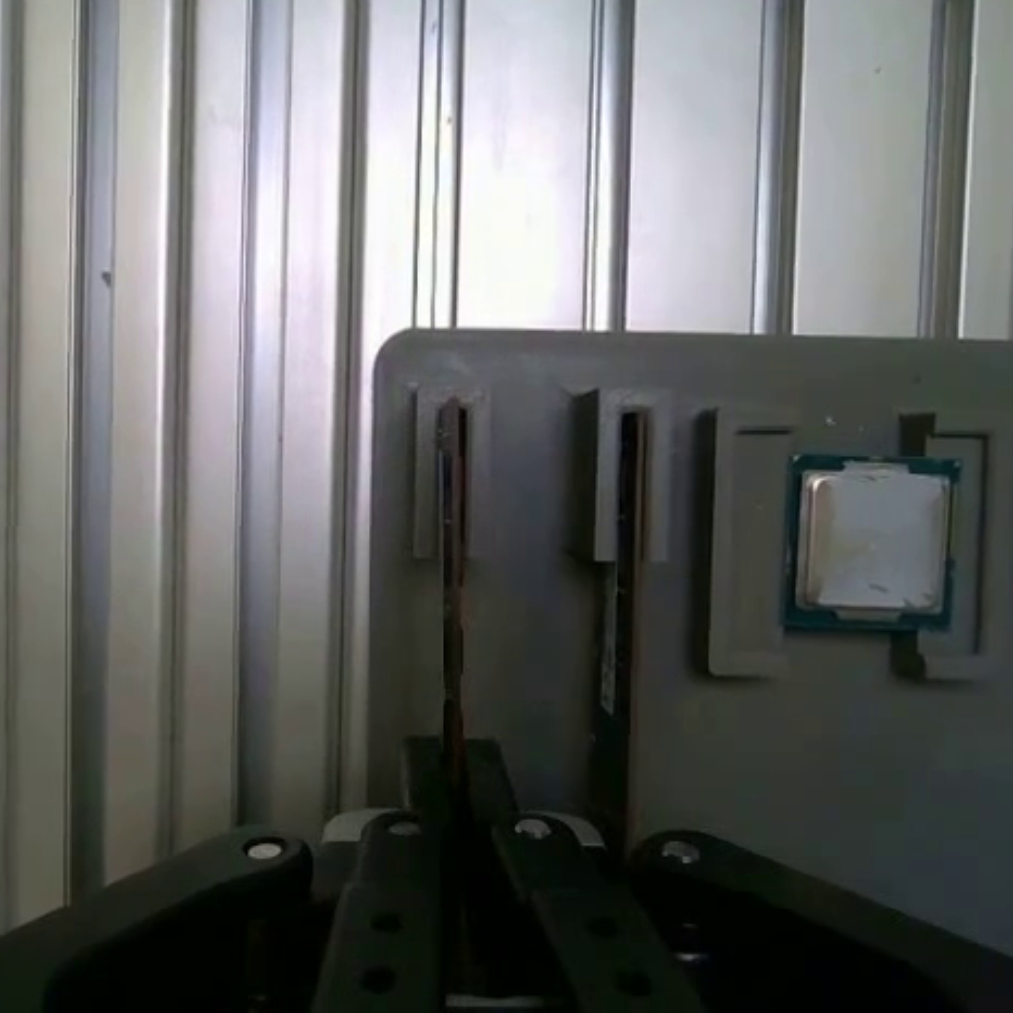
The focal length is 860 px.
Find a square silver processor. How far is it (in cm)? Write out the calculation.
Position in the image: (872, 540)
Edge pixels: (870, 615), (877, 463)
Size in the image = √((877 − 870)² + (615 − 463)²) = 152 px
Physical size ≈ 3.2 cm
Distance = focal length × physical size / size in the image = 860 × 3.2 / 152 = 18.1 cm
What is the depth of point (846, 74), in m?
0.196
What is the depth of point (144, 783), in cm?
20.2
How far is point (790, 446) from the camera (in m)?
0.184
